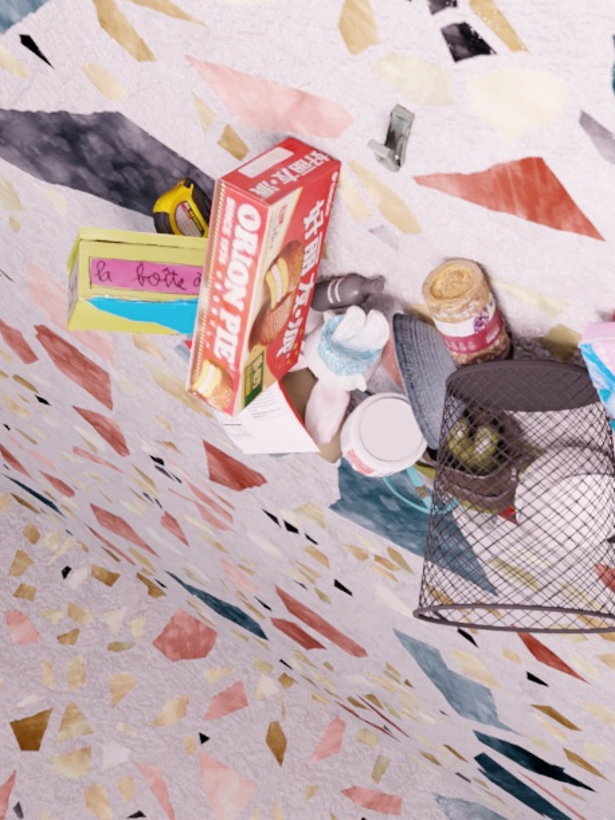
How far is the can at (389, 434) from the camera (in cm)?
125.2
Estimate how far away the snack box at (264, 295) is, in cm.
111.0
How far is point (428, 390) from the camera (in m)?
1.149
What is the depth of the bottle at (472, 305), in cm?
109.4
